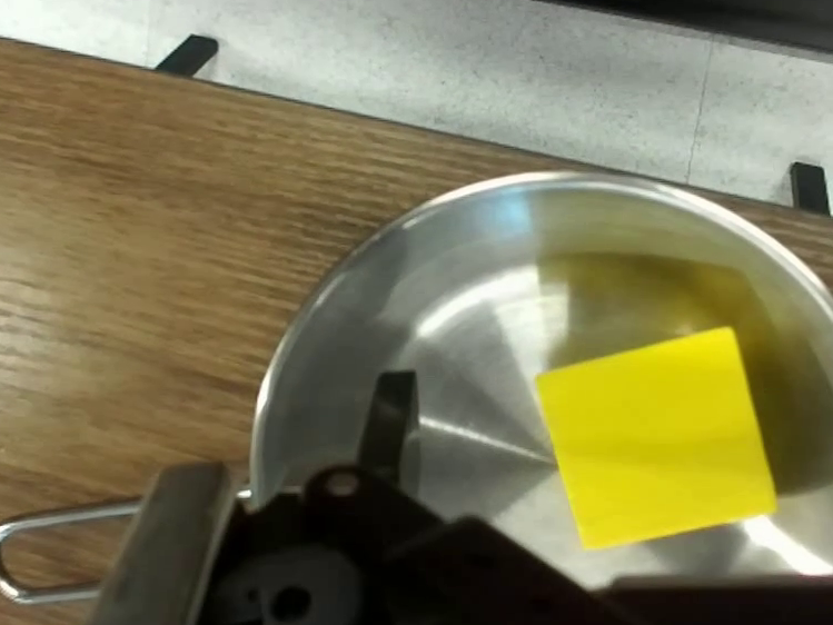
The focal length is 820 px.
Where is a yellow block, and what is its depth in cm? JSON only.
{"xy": [655, 438], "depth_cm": 16.9}
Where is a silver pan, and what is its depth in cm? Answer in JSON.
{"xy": [479, 377], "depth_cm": 19.1}
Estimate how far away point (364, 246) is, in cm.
17.2
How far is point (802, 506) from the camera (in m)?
0.180
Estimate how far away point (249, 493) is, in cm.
18.6
